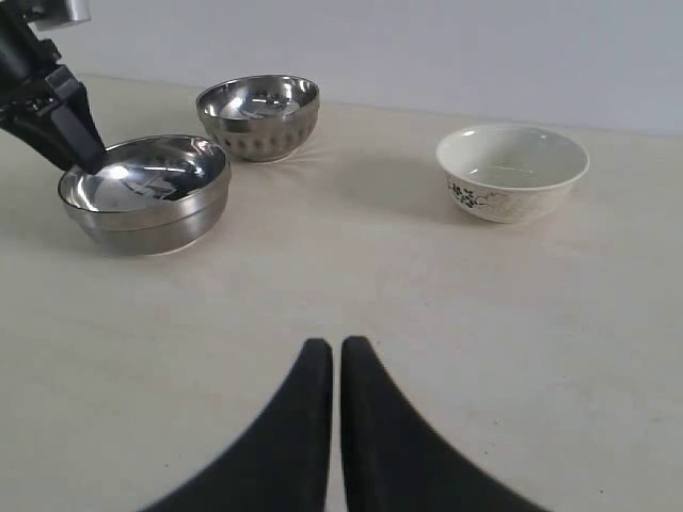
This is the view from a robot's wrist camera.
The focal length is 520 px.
Projected onto the approach axis, the distance from the fingertips to the white bowl at 510,173 comes to 0.400 metres.
The plain steel bowl at 264,128 appears at a camera distance of 0.536 metres.
The off-center distance of the white bowl at 510,173 from the gripper centerline is 0.172 metres right.
